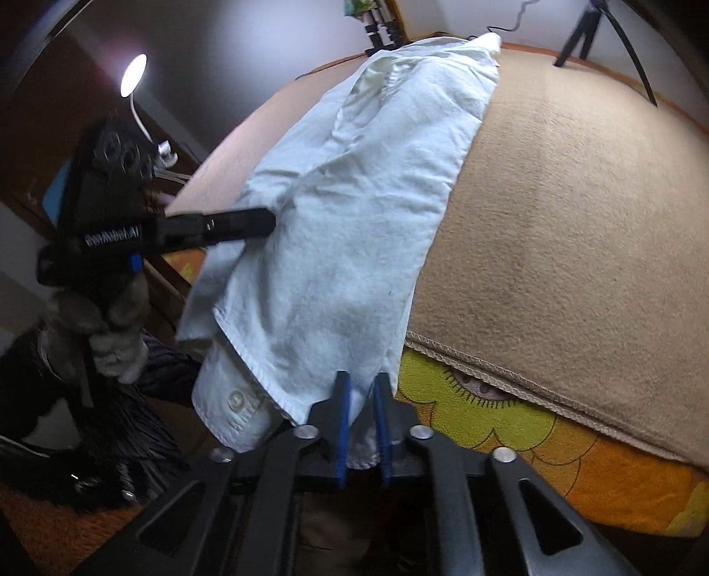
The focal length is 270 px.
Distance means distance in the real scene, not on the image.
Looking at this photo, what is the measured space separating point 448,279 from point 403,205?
1.99 inches

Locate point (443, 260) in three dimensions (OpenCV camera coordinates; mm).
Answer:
(52, -26, 160)

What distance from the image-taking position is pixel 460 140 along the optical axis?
16.0 cm

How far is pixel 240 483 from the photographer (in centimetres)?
5.8

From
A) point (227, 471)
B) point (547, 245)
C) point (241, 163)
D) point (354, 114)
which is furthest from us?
point (241, 163)

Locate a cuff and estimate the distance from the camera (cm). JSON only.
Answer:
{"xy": [231, 408], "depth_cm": 14.4}

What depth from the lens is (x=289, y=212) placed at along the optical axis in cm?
15.7

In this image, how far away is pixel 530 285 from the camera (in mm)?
133

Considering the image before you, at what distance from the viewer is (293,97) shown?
420mm

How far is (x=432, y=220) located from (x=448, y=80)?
15.6 centimetres

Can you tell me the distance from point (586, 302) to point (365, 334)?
0.128 m

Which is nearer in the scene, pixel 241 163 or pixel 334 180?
pixel 334 180

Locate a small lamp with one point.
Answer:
(133, 75)

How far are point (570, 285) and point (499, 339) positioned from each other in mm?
56

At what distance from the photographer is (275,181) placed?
0.705ft

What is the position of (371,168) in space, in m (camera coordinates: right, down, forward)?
(0.009, -0.086, 0.158)

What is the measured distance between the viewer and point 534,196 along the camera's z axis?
0.150 m

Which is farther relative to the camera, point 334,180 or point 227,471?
point 334,180

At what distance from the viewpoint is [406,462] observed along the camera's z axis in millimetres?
68
